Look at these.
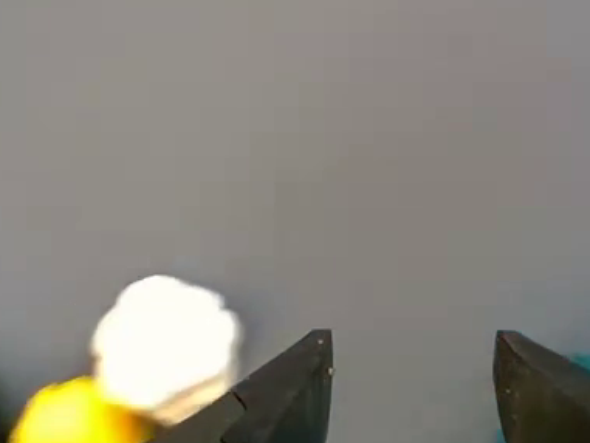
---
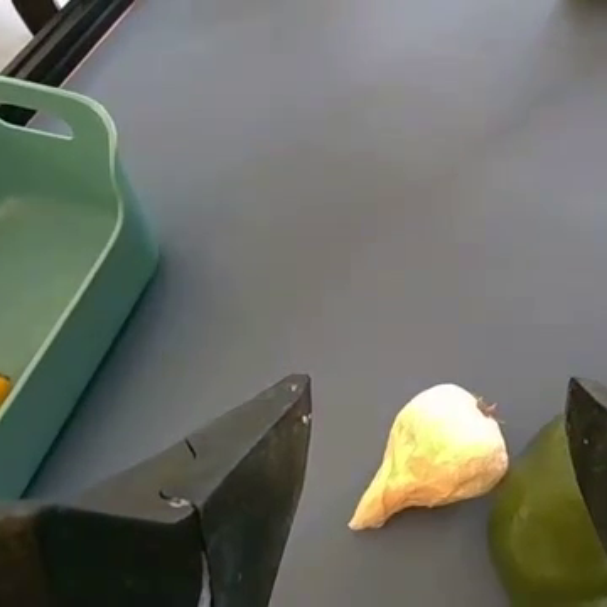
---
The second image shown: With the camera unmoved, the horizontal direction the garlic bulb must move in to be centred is left.
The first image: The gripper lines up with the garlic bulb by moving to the left.
